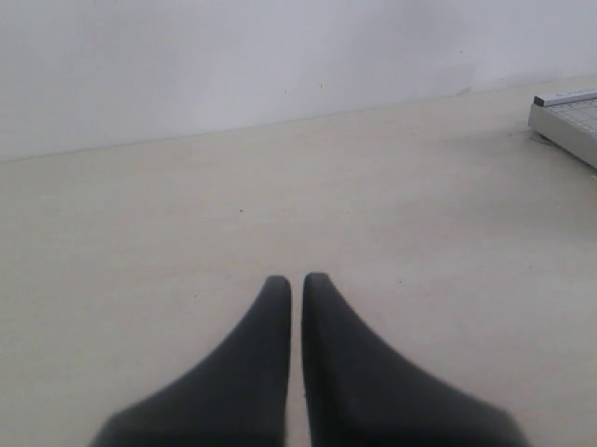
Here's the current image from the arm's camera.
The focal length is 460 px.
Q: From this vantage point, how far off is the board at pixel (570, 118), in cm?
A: ~51.8 cm
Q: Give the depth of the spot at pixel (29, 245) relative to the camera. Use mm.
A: ~467 mm
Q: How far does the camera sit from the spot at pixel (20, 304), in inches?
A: ~15.6 in
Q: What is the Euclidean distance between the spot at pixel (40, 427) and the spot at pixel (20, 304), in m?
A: ~0.137 m
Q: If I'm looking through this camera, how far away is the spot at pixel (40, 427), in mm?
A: ~295 mm
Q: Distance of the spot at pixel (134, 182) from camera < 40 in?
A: yes
